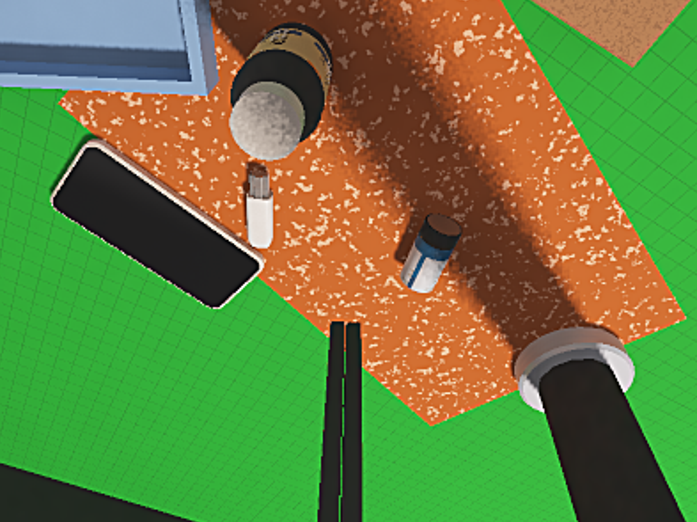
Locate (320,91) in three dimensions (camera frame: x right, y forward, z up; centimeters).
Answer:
(-1.3, 22.9, 7.7)

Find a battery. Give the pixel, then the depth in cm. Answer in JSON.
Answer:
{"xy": [430, 253], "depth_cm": 32.9}

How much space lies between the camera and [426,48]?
10.92 inches

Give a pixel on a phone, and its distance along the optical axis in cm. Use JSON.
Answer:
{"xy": [155, 226], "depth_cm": 34.8}

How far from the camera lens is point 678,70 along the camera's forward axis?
0.278 metres

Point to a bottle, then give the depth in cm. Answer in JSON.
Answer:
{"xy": [281, 91], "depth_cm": 20.6}

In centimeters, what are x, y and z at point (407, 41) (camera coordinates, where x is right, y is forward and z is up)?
(3.2, 27.6, 12.1)

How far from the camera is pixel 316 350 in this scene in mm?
427

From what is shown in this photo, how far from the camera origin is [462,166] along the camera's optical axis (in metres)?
0.318

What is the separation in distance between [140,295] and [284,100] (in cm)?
25.8

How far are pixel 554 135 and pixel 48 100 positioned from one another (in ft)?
1.013

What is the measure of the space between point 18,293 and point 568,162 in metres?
0.424

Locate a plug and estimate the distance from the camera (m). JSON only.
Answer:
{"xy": [259, 210], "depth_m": 0.329}

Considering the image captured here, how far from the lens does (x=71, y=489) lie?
579 mm

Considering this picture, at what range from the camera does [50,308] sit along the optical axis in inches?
16.22

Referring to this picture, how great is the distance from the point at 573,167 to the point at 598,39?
91 millimetres

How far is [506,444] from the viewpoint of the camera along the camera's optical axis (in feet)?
1.626

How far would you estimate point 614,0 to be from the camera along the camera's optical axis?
231mm
